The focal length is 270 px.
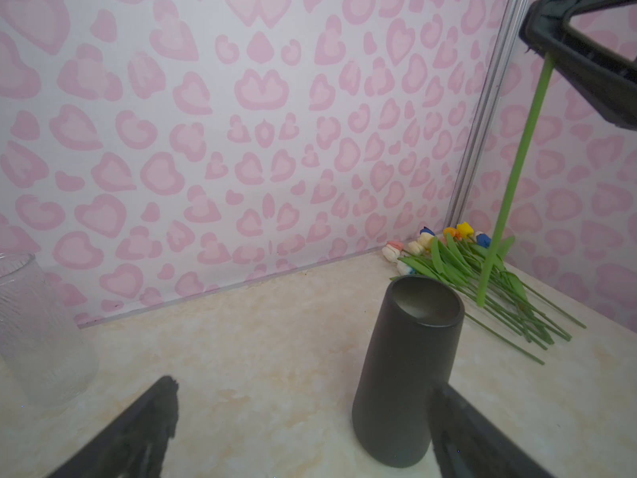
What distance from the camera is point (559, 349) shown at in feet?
1.651

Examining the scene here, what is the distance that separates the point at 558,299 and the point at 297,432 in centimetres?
61.5

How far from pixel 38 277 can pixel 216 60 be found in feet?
1.282

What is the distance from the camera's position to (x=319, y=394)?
0.397 m

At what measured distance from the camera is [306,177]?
59.7 centimetres

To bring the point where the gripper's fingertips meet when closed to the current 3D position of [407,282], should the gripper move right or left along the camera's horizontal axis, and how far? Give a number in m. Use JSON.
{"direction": "right", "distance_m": 0.101}

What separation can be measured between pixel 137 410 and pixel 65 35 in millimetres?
500

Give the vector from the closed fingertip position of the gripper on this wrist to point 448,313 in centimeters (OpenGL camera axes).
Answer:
(13.4, -1.7, -17.8)

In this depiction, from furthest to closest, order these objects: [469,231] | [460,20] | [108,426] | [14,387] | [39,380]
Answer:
[469,231] > [460,20] > [14,387] > [39,380] > [108,426]

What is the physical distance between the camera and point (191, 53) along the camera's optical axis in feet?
1.356

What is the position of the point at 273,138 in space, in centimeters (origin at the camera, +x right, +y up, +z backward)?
(-9.3, 18.9, -52.8)

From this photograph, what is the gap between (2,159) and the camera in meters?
0.351

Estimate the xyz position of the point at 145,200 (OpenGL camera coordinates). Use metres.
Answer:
(-0.316, 0.065, -0.461)

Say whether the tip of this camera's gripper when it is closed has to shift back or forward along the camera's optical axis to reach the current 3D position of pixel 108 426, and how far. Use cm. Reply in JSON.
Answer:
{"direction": "back", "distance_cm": 2.7}

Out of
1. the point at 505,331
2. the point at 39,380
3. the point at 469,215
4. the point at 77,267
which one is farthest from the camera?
the point at 469,215

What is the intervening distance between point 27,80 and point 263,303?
0.484 meters

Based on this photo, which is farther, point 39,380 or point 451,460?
point 39,380

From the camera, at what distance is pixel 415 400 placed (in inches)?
10.88

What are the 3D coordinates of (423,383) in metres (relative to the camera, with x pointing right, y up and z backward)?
(0.099, -0.130, -0.266)

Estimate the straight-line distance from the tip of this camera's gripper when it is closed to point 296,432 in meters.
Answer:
0.321

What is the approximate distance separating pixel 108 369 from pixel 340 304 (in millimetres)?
419

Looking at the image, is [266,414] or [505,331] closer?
[266,414]

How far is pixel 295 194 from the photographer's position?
23.65 inches

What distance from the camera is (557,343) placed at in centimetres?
51.5

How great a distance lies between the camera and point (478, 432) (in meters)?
0.071

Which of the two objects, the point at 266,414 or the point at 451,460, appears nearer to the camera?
the point at 451,460

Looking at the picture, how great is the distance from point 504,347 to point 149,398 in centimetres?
57.9
